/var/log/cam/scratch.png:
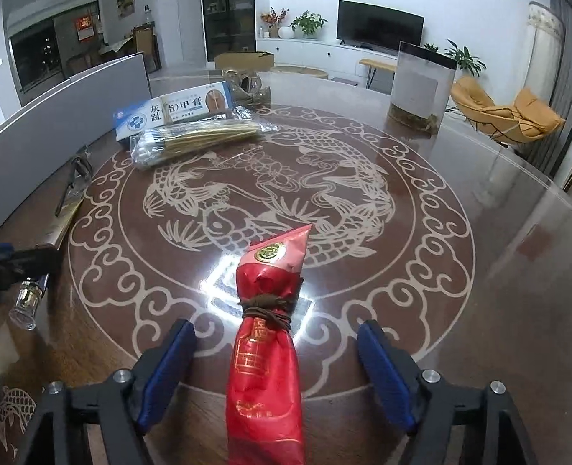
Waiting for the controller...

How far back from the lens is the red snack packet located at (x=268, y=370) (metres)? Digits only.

0.084

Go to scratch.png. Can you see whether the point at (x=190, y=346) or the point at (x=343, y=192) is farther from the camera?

point at (x=343, y=192)

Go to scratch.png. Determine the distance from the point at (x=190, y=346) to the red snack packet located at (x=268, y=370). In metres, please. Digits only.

0.042

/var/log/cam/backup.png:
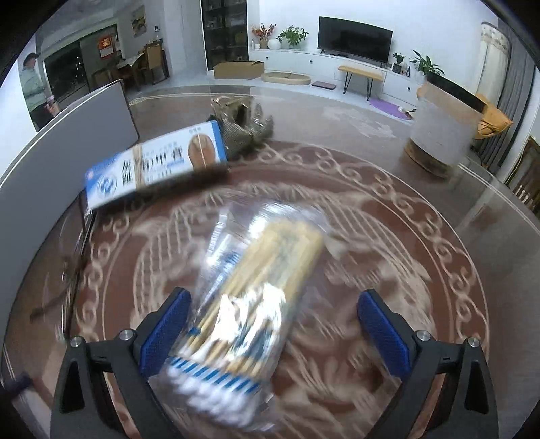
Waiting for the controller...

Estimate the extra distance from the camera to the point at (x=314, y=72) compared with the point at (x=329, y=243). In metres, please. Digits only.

1.981

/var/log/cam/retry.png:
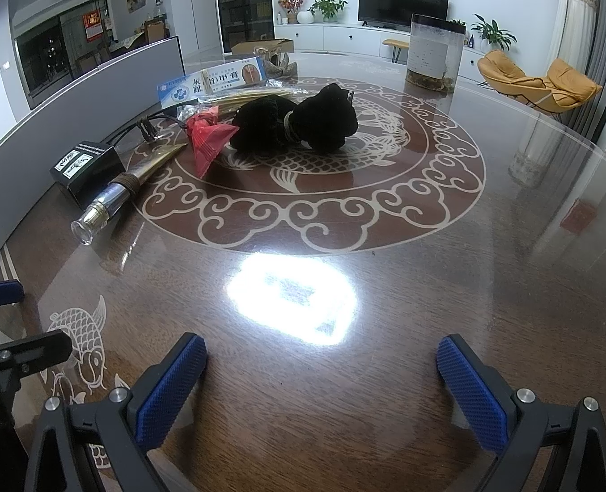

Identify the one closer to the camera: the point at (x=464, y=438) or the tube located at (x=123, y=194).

point at (x=464, y=438)

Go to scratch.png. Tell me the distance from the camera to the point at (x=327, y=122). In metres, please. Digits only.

0.291

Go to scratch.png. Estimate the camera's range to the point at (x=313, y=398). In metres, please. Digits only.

0.098

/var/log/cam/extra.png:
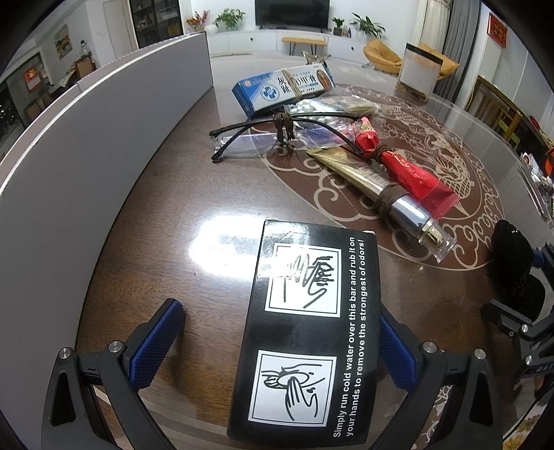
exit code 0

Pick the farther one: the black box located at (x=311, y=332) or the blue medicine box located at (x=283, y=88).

blue medicine box

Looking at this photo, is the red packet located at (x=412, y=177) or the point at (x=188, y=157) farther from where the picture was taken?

point at (x=188, y=157)

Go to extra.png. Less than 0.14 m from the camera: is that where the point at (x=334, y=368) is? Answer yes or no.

Yes

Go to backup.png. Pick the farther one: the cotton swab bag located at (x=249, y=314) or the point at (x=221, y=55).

point at (x=221, y=55)

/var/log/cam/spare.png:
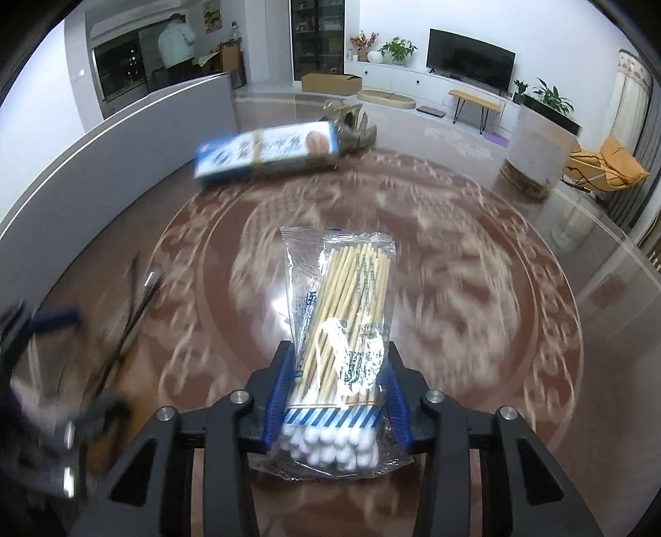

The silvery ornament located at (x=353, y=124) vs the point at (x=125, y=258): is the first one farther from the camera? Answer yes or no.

Yes

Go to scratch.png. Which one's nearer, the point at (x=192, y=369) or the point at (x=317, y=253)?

point at (x=192, y=369)

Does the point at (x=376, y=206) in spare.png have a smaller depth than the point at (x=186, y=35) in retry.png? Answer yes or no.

Yes

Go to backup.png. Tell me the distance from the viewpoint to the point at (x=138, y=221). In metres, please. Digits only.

0.153

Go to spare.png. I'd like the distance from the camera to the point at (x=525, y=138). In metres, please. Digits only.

0.203

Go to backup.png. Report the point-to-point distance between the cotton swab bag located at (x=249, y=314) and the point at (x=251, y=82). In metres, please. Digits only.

2.903

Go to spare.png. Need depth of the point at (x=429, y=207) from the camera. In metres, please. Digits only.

0.208

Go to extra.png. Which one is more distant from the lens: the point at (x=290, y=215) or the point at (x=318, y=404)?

point at (x=290, y=215)

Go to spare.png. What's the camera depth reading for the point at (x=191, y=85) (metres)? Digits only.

0.207

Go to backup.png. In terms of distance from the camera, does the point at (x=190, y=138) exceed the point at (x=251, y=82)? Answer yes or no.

No

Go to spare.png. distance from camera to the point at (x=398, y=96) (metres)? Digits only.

2.220

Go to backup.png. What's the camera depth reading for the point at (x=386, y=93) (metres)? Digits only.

1.856

